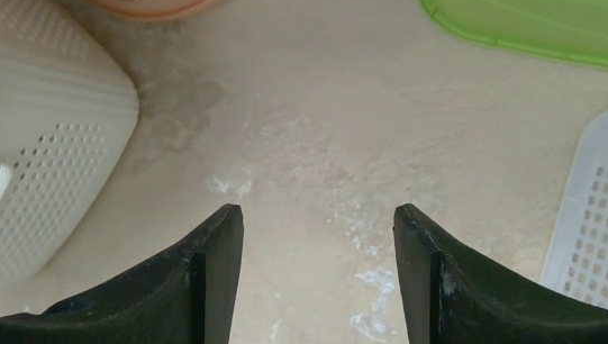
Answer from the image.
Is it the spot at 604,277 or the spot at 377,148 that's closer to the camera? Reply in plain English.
Of the spot at 604,277 and the spot at 377,148, the lower depth value goes to the spot at 604,277.

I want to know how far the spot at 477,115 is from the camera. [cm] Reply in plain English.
From the viewpoint of this photo, the spot at 477,115 is 36.4 cm away.

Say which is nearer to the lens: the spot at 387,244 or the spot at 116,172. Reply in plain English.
Between the spot at 387,244 and the spot at 116,172, the one closer to the camera is the spot at 387,244.

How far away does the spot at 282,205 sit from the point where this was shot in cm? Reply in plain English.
The spot at 282,205 is at a depth of 41.0 cm.

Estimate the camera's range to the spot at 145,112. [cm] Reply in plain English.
In camera coordinates, the spot at 145,112 has a depth of 44.3 cm.

